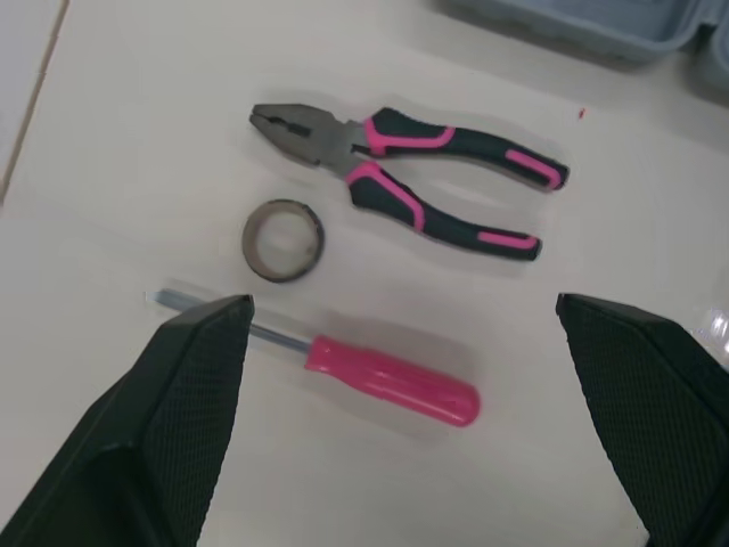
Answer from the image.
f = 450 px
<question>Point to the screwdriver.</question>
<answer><387, 382></answer>
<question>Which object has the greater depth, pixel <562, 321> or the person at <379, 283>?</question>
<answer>person not visible</answer>
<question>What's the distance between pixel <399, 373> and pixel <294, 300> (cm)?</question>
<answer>6.4 cm</answer>
